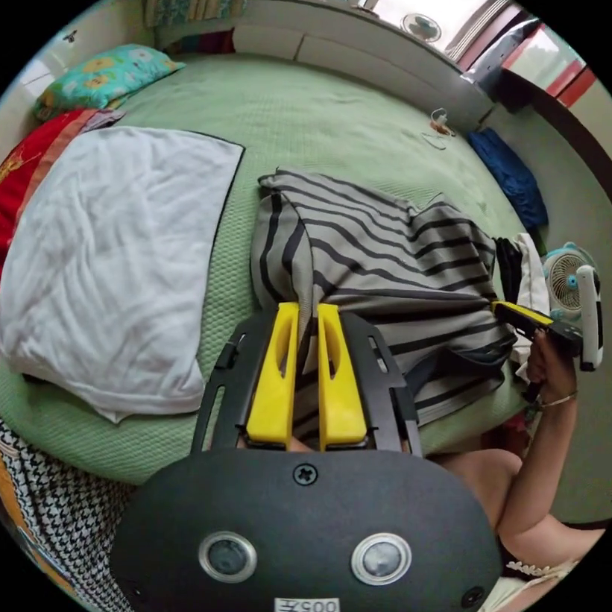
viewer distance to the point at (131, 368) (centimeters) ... 15.3
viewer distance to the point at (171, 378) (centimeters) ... 16.9
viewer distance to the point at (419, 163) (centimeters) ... 45.0
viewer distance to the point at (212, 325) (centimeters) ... 21.2
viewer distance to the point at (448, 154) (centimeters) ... 59.0
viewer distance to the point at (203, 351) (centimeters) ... 20.3
